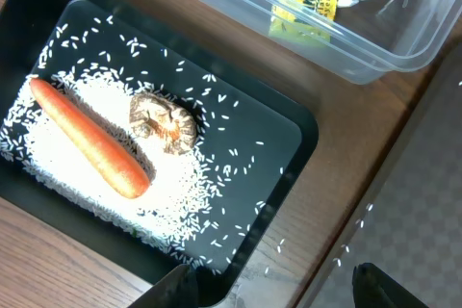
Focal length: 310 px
The physical width of the orange carrot at (115, 165) comes out to 2.4 centimetres.
Taking its longest dimension, the orange carrot at (115, 165) measures about 13.9 centimetres.
